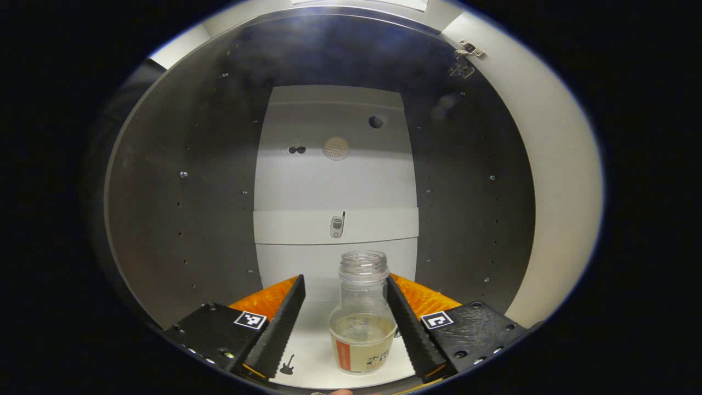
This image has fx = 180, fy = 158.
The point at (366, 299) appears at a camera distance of 4.6in.
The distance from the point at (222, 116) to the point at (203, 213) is 6.0in.
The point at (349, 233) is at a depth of 14.0in.
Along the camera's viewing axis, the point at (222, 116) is 6.8in out.
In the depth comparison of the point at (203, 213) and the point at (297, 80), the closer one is the point at (203, 213).
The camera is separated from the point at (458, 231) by 9.5in.
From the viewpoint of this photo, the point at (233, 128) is 8.5in away.
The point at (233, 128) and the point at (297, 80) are 10.1in apart.
